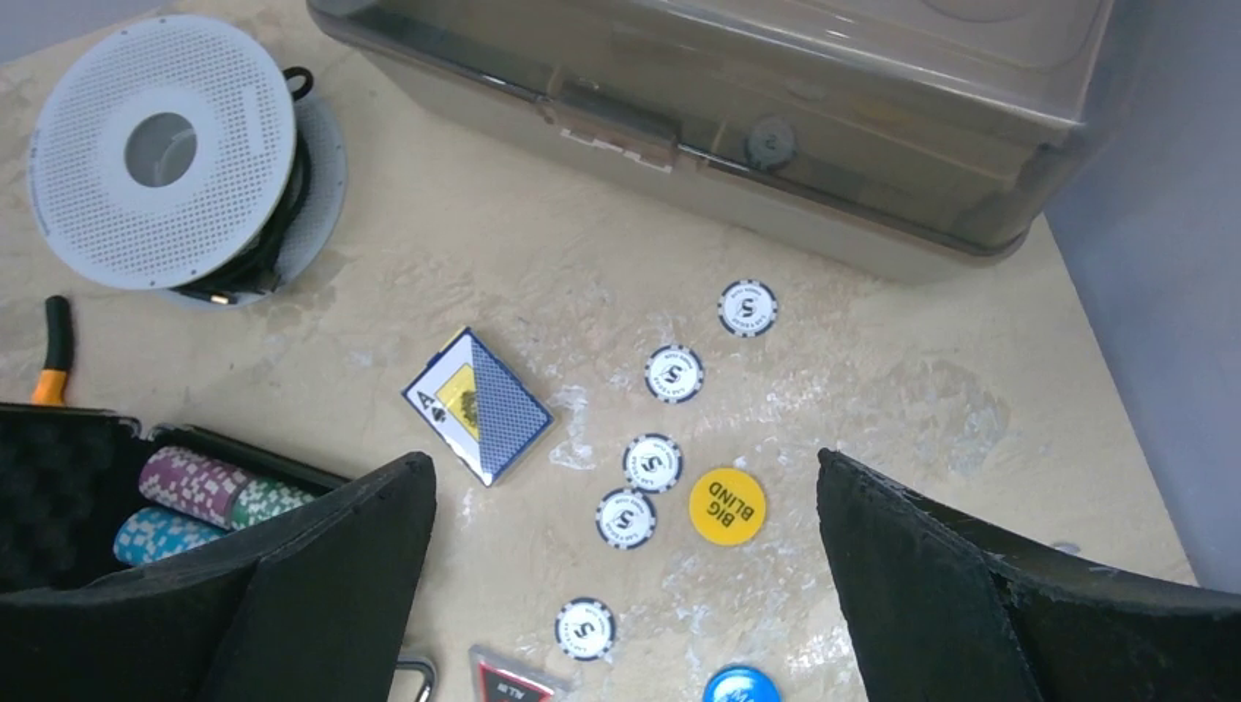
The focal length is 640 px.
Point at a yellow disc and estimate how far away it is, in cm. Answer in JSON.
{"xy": [726, 496], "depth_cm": 42.0}
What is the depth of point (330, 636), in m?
0.094
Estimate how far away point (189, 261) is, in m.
0.418
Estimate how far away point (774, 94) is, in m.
0.281
